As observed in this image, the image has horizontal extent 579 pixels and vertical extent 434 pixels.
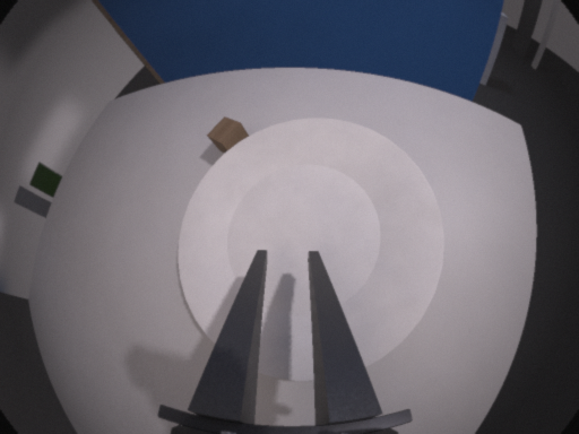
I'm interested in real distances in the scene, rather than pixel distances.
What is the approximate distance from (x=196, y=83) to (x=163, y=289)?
385 millimetres

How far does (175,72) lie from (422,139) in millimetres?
1021

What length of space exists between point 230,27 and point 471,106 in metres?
0.656

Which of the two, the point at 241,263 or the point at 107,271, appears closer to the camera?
the point at 241,263

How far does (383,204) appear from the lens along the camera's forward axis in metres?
0.169

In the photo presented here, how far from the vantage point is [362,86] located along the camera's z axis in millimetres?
232

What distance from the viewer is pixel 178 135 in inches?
11.55

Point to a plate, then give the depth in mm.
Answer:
(323,210), 184 mm

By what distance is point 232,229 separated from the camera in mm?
201

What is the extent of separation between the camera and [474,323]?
0.117 meters

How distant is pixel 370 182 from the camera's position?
0.179 meters

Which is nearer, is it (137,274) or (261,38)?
(137,274)

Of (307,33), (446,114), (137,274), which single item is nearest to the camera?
(446,114)

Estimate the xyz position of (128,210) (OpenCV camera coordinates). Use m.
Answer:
(-0.248, -0.010, 0.268)

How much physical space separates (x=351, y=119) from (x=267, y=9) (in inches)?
18.70

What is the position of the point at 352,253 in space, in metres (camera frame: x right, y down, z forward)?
(0.050, 0.029, 0.165)

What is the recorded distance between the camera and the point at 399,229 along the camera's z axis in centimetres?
15.6

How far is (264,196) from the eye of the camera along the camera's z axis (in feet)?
0.671

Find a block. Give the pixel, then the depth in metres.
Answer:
(227, 133), 0.212 metres
